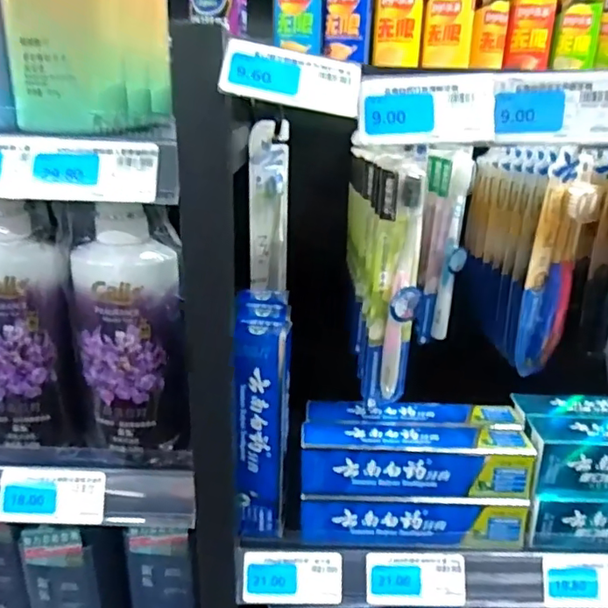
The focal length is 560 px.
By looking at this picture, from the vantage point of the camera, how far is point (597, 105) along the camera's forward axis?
0.338 meters

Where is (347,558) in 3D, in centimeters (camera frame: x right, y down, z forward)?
(3.6, 21.0, 46.1)

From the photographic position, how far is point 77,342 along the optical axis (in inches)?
16.43

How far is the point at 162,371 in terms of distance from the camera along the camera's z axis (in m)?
0.422

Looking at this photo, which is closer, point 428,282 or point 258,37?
point 428,282

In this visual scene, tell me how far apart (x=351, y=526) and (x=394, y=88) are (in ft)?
1.098

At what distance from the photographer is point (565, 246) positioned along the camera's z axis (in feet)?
1.724

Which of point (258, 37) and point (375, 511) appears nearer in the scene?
point (375, 511)

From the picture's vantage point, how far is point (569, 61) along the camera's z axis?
834mm

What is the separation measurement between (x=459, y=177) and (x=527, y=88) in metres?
0.208

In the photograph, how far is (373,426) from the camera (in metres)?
0.480

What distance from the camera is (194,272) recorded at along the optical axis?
0.372 metres

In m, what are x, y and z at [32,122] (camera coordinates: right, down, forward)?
(-0.175, -0.118, 0.362)

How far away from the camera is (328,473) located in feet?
1.472

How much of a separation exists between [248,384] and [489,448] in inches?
7.80

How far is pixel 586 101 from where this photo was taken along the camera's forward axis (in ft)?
1.106

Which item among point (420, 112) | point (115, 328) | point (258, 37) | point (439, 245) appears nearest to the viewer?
point (420, 112)

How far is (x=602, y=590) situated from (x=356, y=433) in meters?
0.240

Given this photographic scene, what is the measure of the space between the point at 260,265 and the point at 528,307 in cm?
28.0

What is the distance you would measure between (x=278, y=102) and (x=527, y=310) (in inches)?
13.47

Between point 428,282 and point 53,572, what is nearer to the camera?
point 53,572

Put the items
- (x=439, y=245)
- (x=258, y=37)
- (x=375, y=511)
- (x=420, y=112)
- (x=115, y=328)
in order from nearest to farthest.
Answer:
(x=420, y=112) → (x=115, y=328) → (x=375, y=511) → (x=439, y=245) → (x=258, y=37)

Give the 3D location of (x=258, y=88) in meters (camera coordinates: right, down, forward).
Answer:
(-0.027, -0.125, 0.324)
